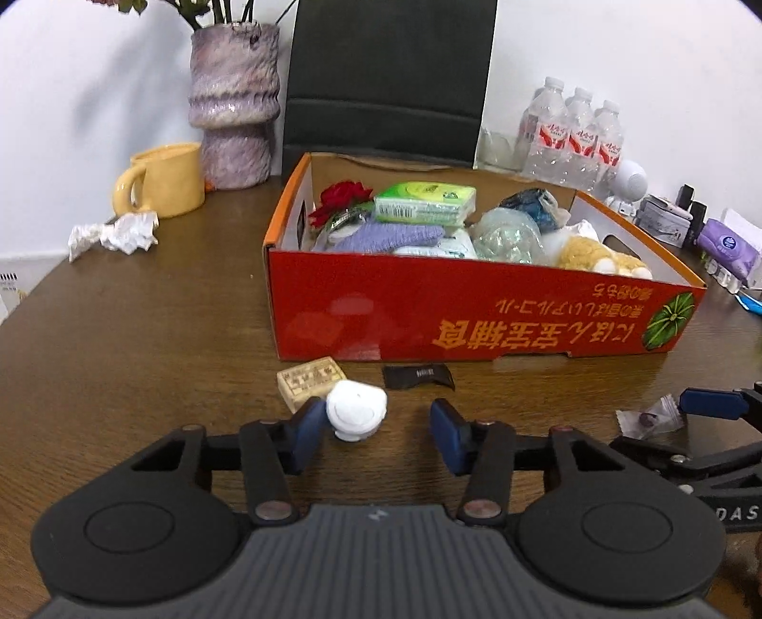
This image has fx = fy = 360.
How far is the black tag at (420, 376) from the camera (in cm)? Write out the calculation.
Physical span ≈ 3.9 cm
Endpoints: (382, 376), (452, 376)
Span in the image = 452 - 382 = 70 px
Depth = focal length × physical span / span in the image = 360 × 3.9 / 70 = 20.1 cm
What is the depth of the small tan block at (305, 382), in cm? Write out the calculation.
Physical span ≈ 3.4 cm
Endpoints: (280, 395), (339, 365)
Span in the image = √((339 - 280)² + (395 - 365)²) = 66 px
Depth = focal length × physical span / span in the image = 360 × 3.4 / 66 = 18.5 cm
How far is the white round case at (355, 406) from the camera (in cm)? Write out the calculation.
Physical span ≈ 2.8 cm
Endpoints: (347, 442), (361, 383)
Span in the image = √((361 - 347)² + (442 - 383)²) = 61 px
Depth = focal length × physical span / span in the image = 360 × 2.8 / 61 = 16.5 cm
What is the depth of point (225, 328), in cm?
21.6
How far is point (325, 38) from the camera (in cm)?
33.8
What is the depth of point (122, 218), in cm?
29.8
